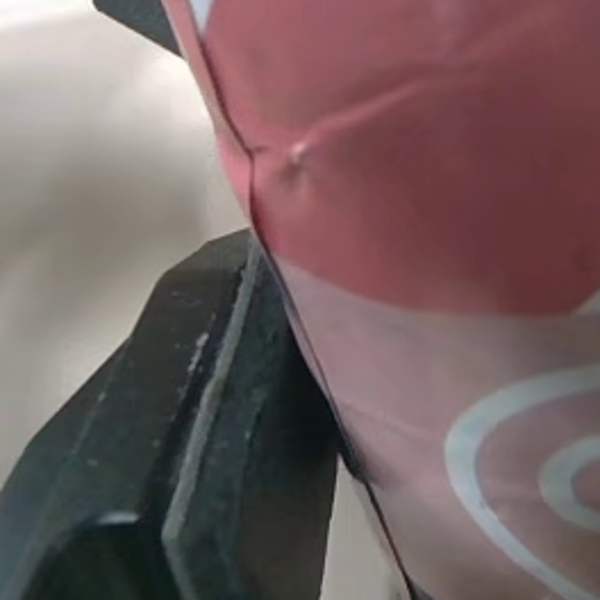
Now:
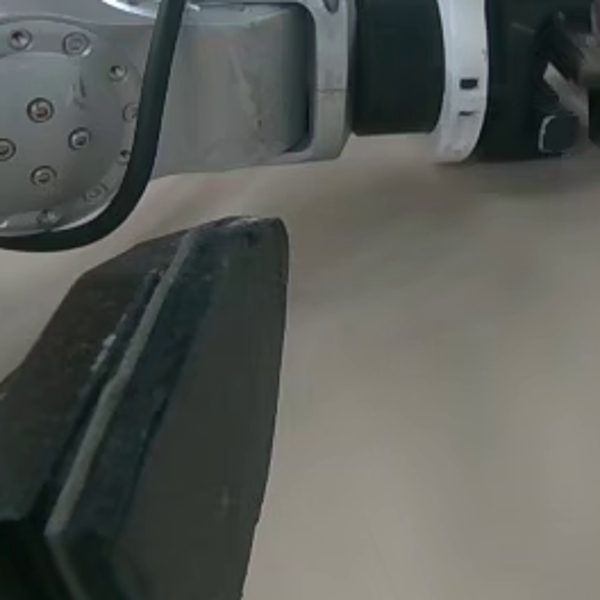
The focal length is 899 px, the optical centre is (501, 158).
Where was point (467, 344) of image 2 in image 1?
hidden
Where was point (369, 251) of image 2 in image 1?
hidden
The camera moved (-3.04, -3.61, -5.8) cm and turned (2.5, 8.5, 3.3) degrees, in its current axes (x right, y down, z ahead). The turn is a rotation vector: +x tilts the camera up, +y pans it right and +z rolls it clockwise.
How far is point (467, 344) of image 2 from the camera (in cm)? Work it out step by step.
Same point in image 1: hidden, so can't triangulate
Estimated depth ≈ 23.6 cm
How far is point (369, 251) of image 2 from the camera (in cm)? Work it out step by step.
Same point in image 1: hidden, so can't triangulate
Estimated depth ≈ 27.1 cm
